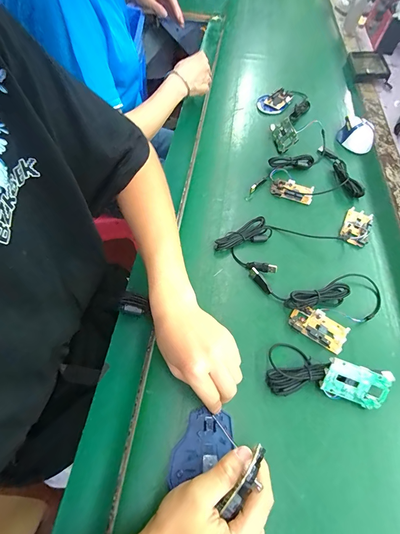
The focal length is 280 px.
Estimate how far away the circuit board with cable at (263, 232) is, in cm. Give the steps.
Edges: (214, 247), (373, 220)
Real size ≈ 27.8 cm
Size in pixels = sqrt((373 - 214)^2 + (247 - 220)^2) = 161 px
Depth = focal length * real size / size in pixels = 280 * 27.8 / 161 = 48.3 cm
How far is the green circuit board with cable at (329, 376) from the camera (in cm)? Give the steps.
Edges: (268, 360), (389, 392)
Real size ≈ 15.8 cm
Size in pixels = sqrt((389 - 268)^2 + (392 - 360)^2) = 125 px
Depth = focal length * real size / size in pixels = 280 * 15.8 / 125 = 35.4 cm
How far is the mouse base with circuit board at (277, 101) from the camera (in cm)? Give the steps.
Edges: (257, 110), (293, 94)
Real size ≈ 9.8 cm
Size in pixels = sqrt((293 - 257)^2 + (110 - 94)^2) = 39 px
Depth = focal length * real size / size in pixels = 280 * 9.8 / 39 = 70.4 cm
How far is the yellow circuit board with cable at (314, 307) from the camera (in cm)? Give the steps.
Edges: (259, 288), (378, 288)
Real size ≈ 18.0 cm
Size in pixels = 378 - 259 = 119 px
Depth = focal length * real size / size in pixels = 280 * 18.0 / 119 = 42.4 cm
